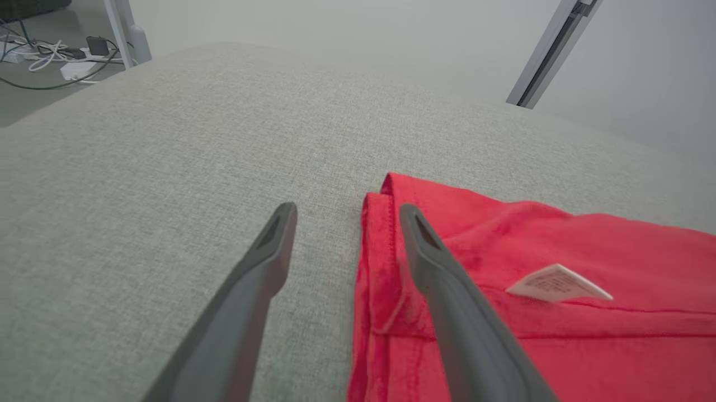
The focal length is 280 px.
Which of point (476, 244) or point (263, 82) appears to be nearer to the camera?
point (476, 244)

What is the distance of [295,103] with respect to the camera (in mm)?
261

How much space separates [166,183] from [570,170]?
32.0cm

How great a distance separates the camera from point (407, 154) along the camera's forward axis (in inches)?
8.79

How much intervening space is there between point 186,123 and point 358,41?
53.3 centimetres

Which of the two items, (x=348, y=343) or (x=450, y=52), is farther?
(x=450, y=52)

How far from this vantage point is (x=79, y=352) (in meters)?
0.10

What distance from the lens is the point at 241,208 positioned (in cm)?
16.0

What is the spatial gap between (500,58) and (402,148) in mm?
533

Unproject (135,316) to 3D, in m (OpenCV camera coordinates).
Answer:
(-0.096, 0.054, 0.116)

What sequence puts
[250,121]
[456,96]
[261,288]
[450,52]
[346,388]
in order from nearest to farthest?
[261,288] < [346,388] < [250,121] < [456,96] < [450,52]

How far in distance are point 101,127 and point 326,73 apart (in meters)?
0.23

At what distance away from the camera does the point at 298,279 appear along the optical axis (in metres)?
0.14

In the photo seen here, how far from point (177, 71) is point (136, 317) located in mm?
274

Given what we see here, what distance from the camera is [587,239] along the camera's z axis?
17.2cm

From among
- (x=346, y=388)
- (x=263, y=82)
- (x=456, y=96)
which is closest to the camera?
(x=346, y=388)

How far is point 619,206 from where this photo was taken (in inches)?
8.50

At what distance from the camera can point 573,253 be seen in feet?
0.54

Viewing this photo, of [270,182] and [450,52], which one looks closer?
[270,182]

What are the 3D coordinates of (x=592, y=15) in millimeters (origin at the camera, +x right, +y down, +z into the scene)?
(464, -351, 514)

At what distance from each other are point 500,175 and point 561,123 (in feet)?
0.65

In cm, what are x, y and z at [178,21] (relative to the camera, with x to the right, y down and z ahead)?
(-46.1, -44.6, 68.9)

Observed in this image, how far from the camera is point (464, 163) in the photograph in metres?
0.23
